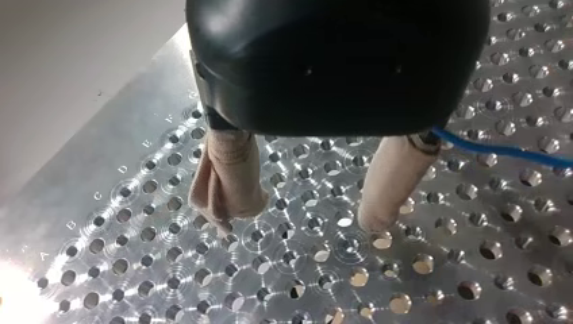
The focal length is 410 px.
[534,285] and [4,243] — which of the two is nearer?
[534,285]

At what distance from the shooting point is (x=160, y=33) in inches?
11.51

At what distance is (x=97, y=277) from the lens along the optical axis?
0.205 m

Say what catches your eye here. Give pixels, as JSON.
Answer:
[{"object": "blue strand", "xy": [507, 151]}]

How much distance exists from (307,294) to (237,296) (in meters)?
0.032

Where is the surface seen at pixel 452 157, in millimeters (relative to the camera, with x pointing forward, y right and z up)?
(198, 77, 8)

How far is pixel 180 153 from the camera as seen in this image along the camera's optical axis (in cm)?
23.3

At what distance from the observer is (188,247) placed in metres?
0.203

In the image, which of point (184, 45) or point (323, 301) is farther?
point (184, 45)

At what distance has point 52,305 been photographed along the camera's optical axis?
203mm

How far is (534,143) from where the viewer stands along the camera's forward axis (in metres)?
0.193

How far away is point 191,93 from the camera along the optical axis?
0.833 ft

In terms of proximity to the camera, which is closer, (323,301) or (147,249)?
(323,301)

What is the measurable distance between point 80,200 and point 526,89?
9.62 inches

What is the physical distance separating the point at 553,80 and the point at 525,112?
2.5 cm

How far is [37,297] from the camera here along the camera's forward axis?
20.7cm

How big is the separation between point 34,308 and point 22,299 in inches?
0.40

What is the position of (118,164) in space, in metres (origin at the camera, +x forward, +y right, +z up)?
(0.238, -0.100, 0.006)
